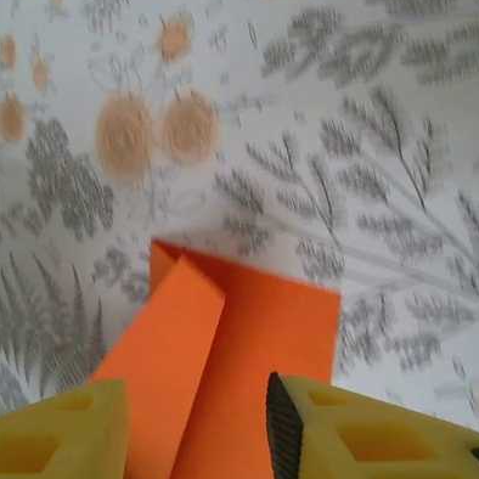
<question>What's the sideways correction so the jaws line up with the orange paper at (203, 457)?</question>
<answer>Right 4 mm.</answer>
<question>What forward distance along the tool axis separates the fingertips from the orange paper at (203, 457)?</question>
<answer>Around 77 mm.</answer>
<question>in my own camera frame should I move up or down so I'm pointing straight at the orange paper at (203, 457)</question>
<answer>Down.</answer>
